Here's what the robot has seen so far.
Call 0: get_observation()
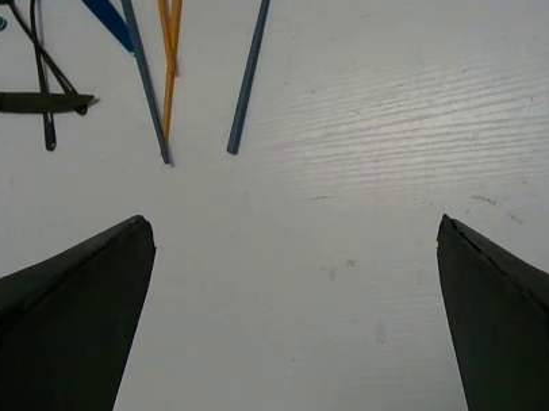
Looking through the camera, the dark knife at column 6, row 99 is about 0.510 meters away.
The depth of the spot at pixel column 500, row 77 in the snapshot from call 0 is 0.343 meters.
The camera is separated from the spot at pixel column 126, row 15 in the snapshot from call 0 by 0.464 meters.
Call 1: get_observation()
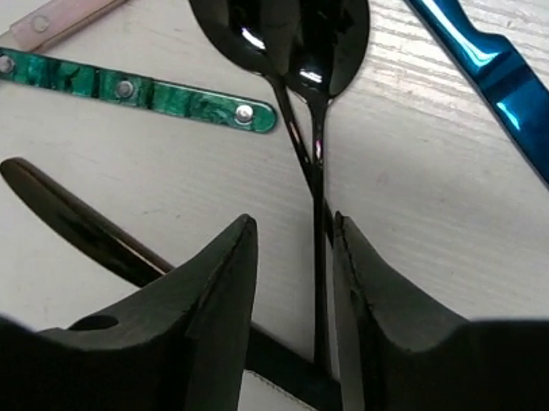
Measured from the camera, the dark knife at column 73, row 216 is 0.224 meters away.
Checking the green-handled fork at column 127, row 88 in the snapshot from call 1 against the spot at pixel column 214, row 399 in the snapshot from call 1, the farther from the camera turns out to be the green-handled fork at column 127, row 88 in the snapshot from call 1.
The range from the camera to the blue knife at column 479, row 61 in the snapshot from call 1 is 0.182 meters.
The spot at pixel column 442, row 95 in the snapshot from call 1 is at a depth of 0.191 meters.
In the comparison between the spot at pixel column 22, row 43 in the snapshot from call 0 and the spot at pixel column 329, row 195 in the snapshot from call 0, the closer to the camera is the spot at pixel column 329, row 195 in the snapshot from call 0.
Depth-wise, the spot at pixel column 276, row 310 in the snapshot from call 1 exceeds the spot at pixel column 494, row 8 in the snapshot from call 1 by 0.036 meters.
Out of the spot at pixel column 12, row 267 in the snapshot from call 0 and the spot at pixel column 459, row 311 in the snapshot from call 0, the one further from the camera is the spot at pixel column 12, row 267 in the snapshot from call 0.
